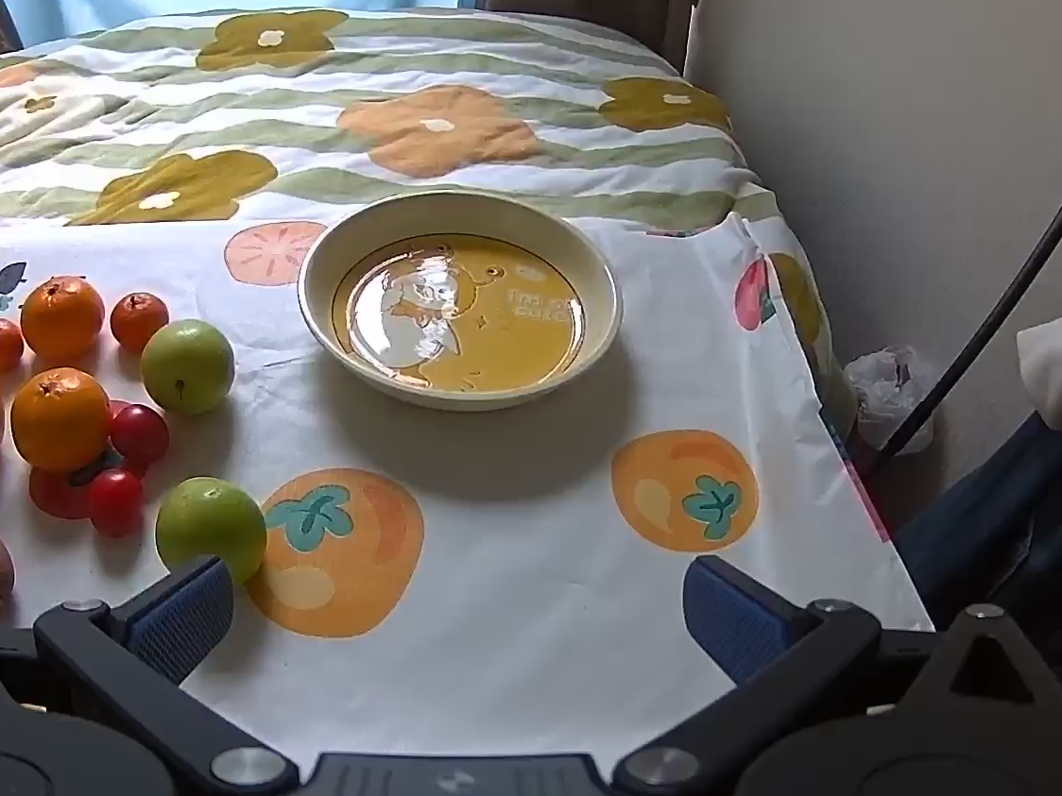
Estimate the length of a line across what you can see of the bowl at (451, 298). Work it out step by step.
Real size ≈ 19.8 cm
Edges: (299, 300), (621, 300)
Apparent size = 621 − 299 = 322 px
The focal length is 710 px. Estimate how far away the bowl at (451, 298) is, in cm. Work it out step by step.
Depth = focal length × real size / apparent size = 710 × 19.8 / 322 = 43.7 cm
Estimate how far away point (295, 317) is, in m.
0.45
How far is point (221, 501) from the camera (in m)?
0.31
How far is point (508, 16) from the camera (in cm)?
130.0
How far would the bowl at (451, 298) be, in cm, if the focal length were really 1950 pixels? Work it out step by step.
Depth = focal length × real size / apparent size = 1950 × 19.8 / 322 = 119.9 cm
